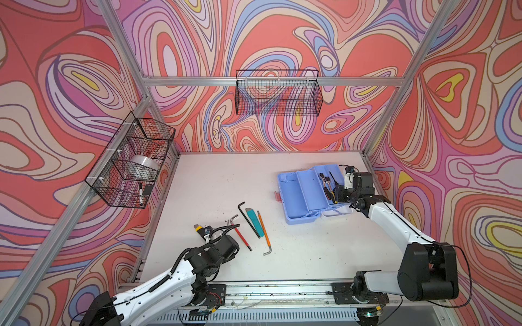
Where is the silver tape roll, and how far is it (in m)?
(144, 159), 0.755 m
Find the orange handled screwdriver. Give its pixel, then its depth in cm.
(260, 218), 95.2 cm
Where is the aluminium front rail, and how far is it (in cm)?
(251, 294), 76.2 cm
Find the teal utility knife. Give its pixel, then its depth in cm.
(253, 217), 95.5 cm
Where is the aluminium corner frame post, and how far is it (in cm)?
(445, 10), 72.1 cm
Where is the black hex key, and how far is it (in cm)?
(239, 207), 98.8 cm
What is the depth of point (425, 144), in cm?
82.6
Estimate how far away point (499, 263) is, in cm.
56.6
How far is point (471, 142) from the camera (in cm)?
64.2
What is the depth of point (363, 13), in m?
0.76
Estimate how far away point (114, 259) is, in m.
0.74
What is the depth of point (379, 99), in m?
1.02
